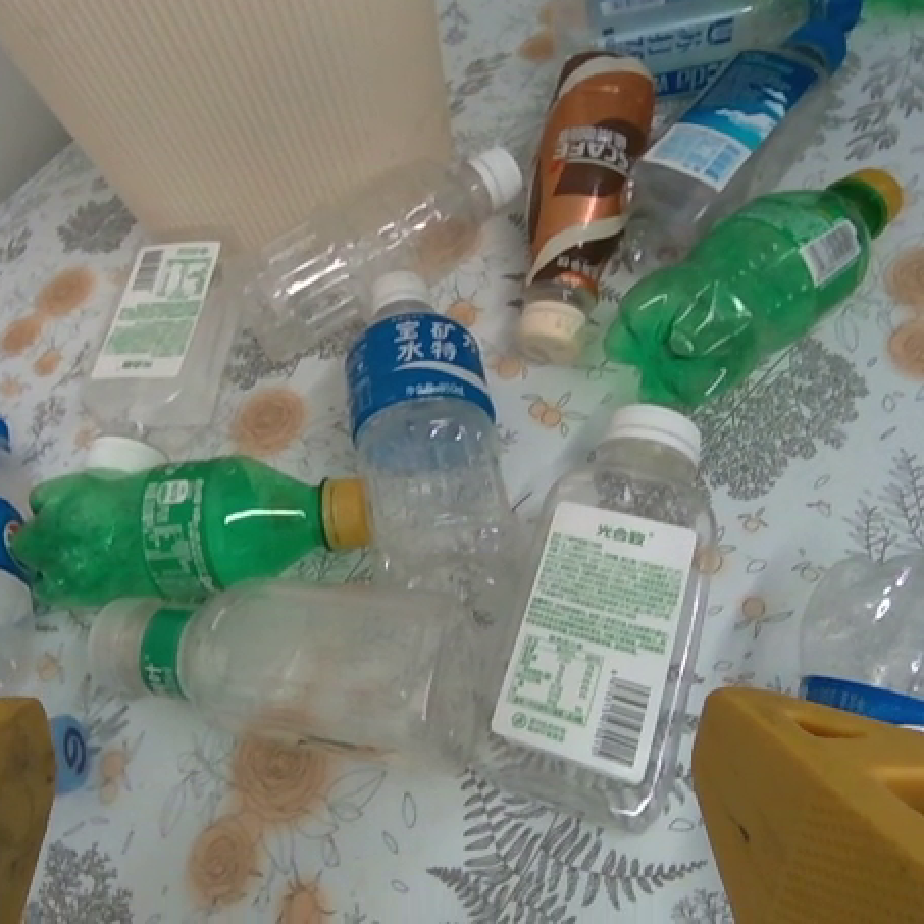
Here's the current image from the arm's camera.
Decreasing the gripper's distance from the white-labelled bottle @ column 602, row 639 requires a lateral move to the right.
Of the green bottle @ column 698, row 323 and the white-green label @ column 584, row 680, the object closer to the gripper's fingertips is the white-green label.
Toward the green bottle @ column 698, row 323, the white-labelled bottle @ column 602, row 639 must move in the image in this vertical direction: up.
